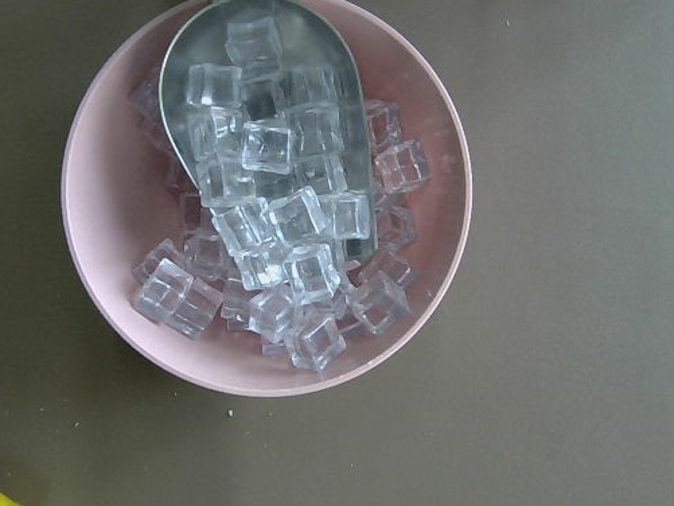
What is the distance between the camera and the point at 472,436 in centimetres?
39.7

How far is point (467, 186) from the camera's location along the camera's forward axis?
11.81 inches

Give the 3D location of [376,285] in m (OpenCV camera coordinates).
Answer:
(0.020, 0.017, 0.320)

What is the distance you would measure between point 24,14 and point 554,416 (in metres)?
0.424

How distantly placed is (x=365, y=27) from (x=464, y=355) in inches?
8.24

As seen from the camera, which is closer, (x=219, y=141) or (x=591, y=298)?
(x=219, y=141)

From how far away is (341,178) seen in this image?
0.307 m

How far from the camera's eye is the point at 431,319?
1.302 ft

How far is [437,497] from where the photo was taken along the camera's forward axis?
0.396 metres

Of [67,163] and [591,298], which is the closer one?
[67,163]

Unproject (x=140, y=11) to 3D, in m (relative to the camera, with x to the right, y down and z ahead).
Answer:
(-0.125, -0.154, 0.393)

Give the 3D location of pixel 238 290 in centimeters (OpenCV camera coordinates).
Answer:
(-5.3, 2.0, 33.2)

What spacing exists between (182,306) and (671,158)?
31.8cm

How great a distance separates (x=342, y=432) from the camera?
393mm

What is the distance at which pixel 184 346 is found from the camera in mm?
321

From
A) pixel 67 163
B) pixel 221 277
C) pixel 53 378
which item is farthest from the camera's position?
pixel 53 378

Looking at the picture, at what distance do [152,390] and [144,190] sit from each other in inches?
5.07

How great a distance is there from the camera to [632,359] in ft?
1.323

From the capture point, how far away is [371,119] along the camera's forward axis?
1.138 ft

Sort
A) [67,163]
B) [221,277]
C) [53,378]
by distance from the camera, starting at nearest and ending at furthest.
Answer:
1. [67,163]
2. [221,277]
3. [53,378]

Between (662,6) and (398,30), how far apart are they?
16.9 cm

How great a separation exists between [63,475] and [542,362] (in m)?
0.311

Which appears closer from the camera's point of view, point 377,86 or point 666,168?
point 377,86
